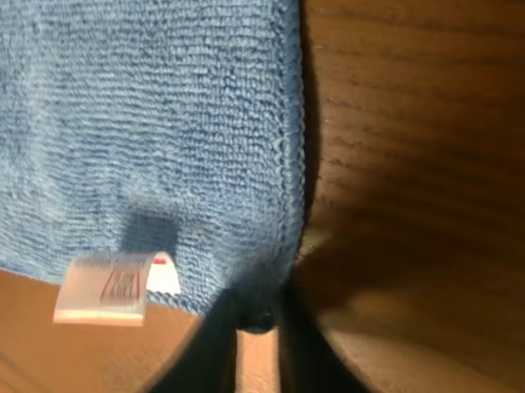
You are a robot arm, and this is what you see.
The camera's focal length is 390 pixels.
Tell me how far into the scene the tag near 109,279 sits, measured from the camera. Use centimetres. 9.8 centimetres.
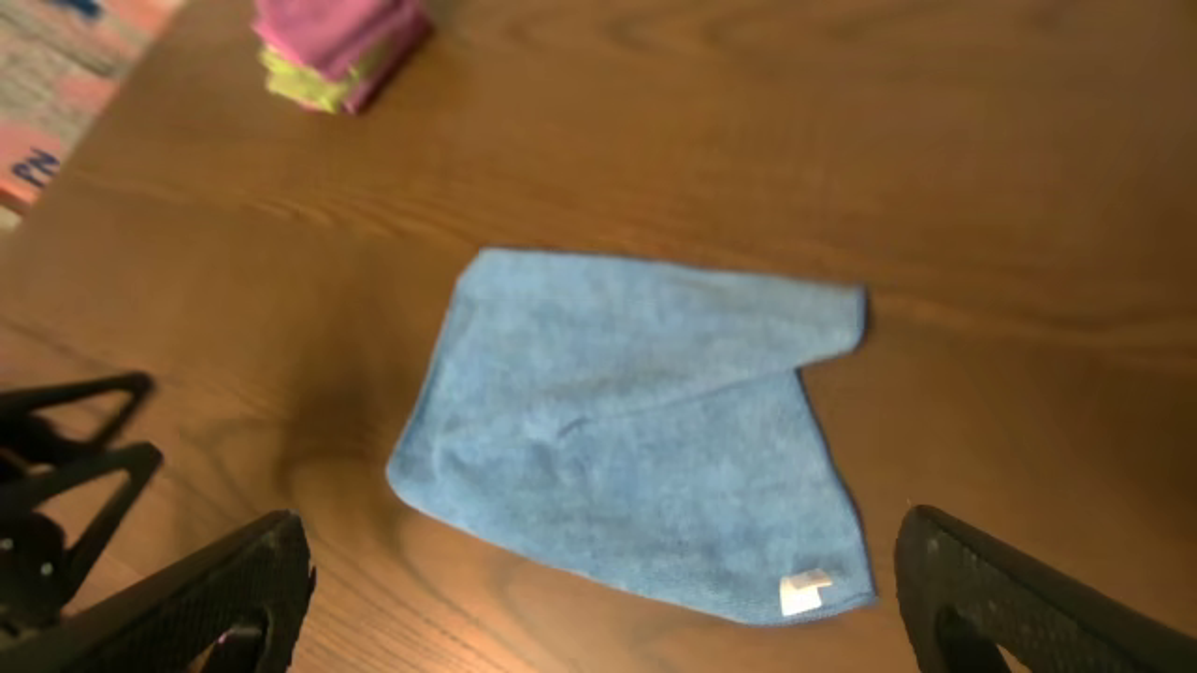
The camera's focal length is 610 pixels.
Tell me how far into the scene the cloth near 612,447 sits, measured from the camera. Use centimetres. 39.5 centimetres.
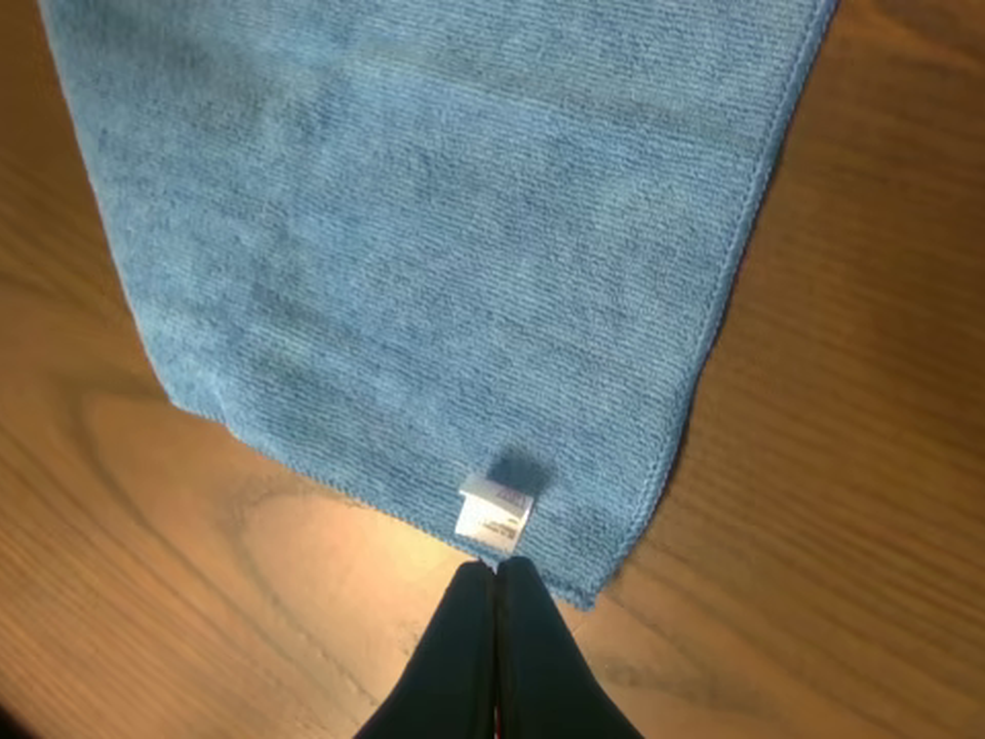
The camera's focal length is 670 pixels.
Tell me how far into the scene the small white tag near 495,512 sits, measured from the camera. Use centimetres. 20.9 centimetres.
